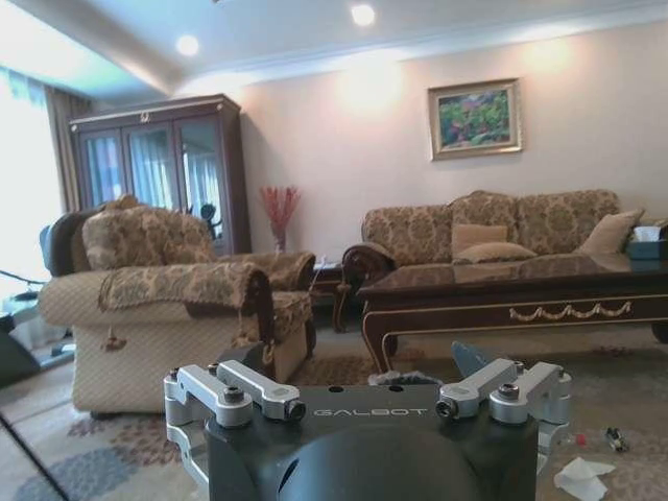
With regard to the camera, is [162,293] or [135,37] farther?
[135,37]

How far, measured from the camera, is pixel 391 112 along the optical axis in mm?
3844

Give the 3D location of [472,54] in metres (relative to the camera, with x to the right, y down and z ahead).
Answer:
(1.237, -1.835, 3.707)

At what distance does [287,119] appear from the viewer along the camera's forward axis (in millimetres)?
4003

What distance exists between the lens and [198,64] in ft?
13.21

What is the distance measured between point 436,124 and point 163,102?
2503 mm

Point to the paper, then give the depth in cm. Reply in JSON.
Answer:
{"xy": [581, 477], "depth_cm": 113.3}

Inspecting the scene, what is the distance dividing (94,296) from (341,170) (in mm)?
2708

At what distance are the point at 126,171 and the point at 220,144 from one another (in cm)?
95.8

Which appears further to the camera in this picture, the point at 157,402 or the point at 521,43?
the point at 521,43

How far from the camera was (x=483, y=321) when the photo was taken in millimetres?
1714

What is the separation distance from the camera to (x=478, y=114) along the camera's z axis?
12.184ft

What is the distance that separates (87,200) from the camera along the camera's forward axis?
12.915 ft

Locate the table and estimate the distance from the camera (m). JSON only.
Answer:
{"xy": [523, 296], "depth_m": 1.682}

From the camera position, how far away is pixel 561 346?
2393mm

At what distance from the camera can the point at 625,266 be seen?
1.73 meters

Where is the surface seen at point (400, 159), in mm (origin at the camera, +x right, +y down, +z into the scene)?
(602, -915, 3852)

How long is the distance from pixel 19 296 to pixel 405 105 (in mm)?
3433

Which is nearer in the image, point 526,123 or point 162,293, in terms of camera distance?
point 162,293
